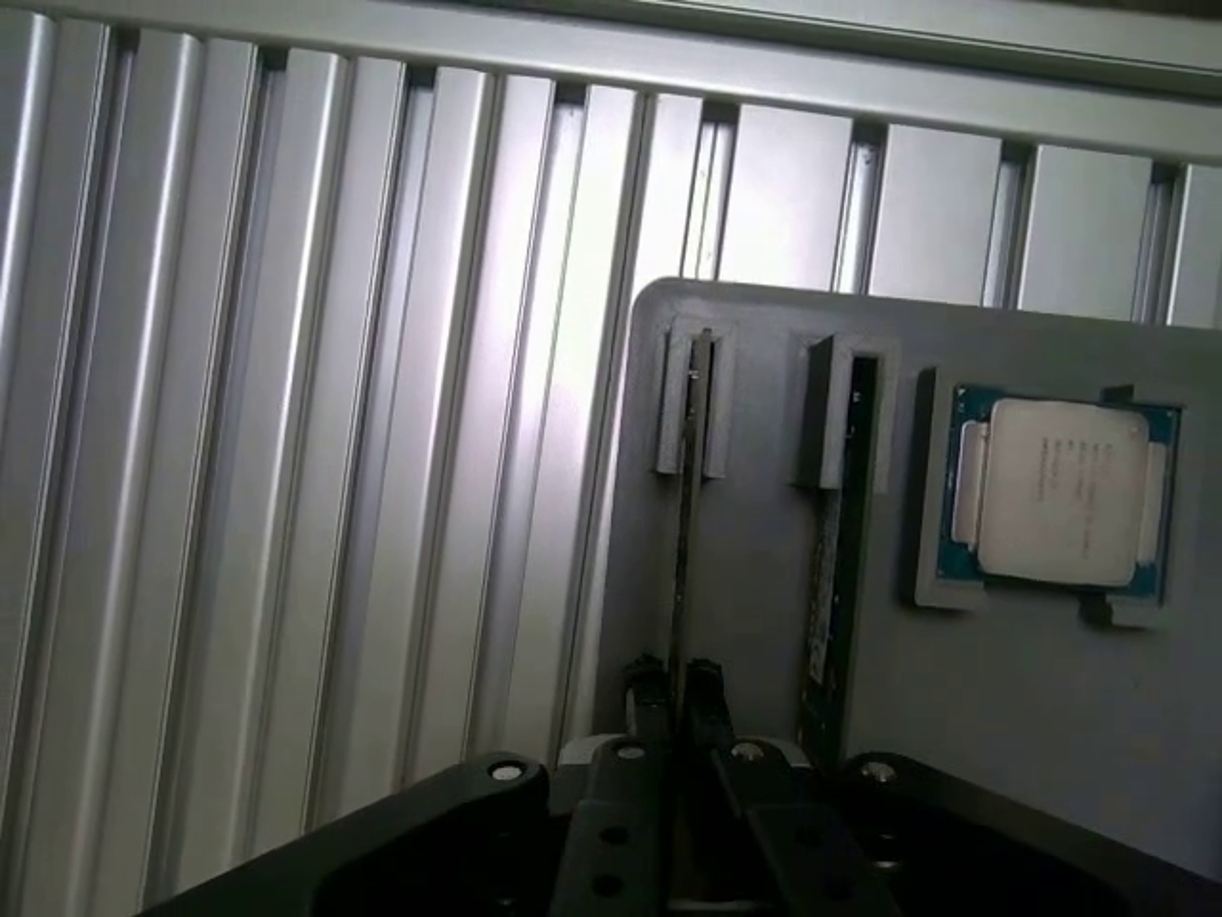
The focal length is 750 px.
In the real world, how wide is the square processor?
2.0 inches
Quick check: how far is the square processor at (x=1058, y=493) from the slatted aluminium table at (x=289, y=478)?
7.5 inches
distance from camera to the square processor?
6.8 inches
